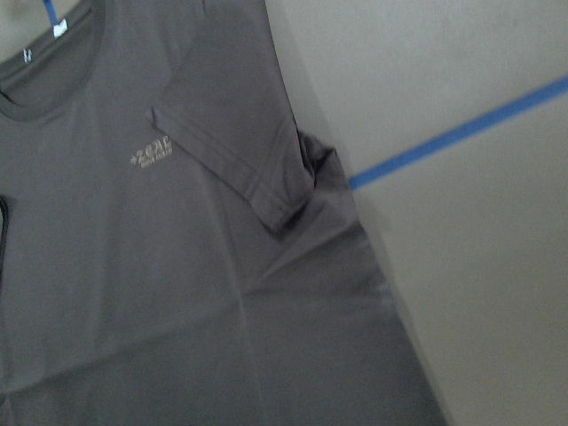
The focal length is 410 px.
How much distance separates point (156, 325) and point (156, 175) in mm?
128

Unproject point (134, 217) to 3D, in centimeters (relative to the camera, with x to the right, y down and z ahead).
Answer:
(-13.3, 0.6, 36.3)

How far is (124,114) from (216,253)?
6.55 inches

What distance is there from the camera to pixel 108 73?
39.9 centimetres

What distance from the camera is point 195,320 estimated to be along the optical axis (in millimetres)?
325

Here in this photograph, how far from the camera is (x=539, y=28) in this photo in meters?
0.254

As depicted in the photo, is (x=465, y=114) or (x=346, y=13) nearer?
(x=465, y=114)

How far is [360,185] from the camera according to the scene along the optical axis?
287 mm

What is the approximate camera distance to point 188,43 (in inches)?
14.30

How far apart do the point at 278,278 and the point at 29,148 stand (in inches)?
12.47

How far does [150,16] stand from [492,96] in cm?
30.8

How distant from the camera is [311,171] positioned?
0.983 feet

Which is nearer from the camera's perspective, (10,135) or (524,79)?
(524,79)

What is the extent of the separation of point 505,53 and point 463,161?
73 millimetres

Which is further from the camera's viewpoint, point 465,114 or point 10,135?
point 10,135

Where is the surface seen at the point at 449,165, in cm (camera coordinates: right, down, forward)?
(10.6, -3.0, 26.5)

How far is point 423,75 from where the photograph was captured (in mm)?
279

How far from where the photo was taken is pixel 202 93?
350 millimetres

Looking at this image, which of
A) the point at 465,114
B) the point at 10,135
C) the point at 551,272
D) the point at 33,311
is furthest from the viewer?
the point at 10,135

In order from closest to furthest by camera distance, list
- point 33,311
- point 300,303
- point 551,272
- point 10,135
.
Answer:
point 551,272
point 300,303
point 33,311
point 10,135

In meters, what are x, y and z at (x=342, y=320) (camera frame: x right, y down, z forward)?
(0.039, 0.075, 0.281)

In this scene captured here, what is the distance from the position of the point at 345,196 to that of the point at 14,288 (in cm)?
35.3

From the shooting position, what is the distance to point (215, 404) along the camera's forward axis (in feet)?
1.019
